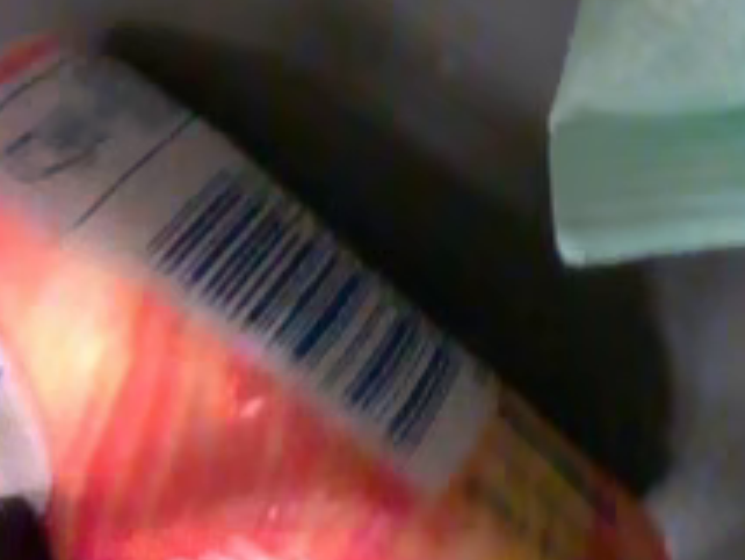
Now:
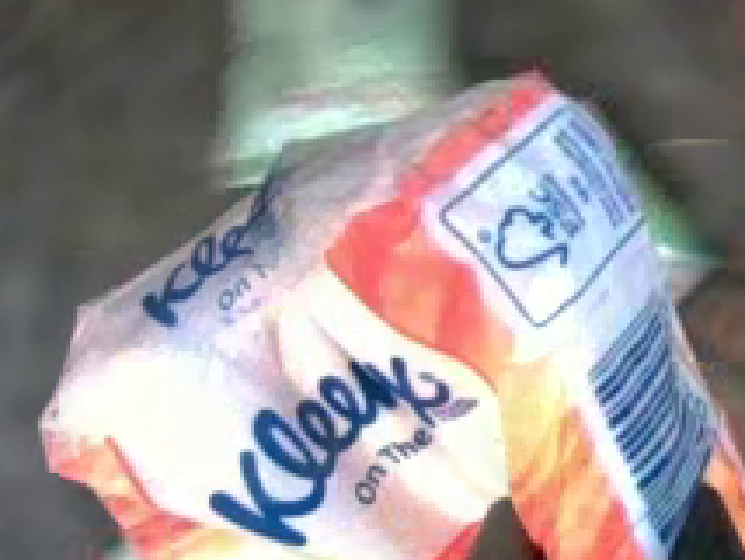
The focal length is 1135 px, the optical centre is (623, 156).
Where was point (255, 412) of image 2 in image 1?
moved
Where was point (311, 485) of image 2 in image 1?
moved
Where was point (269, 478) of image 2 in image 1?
moved
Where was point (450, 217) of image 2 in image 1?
moved
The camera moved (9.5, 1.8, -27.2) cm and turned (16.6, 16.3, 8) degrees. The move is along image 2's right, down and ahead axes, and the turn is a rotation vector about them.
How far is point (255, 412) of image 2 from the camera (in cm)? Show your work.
Match in image 1: it moved, so can't triangulate
Depth ≈ 9.4 cm
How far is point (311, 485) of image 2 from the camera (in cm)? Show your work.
Match in image 1: it moved, so can't triangulate
Depth ≈ 9.6 cm
